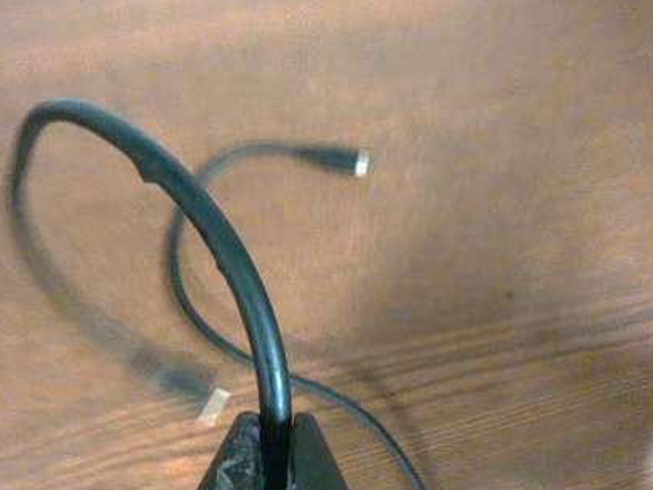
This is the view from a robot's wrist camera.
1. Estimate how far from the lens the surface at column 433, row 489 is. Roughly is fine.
Roughly 0.28 metres.
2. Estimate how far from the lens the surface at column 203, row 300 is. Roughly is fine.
Roughly 0.30 metres.
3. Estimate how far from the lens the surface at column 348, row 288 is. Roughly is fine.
Roughly 0.32 metres.
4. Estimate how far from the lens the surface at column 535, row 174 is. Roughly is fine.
Roughly 0.37 metres.
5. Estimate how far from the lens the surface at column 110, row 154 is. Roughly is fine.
Roughly 0.33 metres.
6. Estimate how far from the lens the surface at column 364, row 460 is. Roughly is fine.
Roughly 0.28 metres.
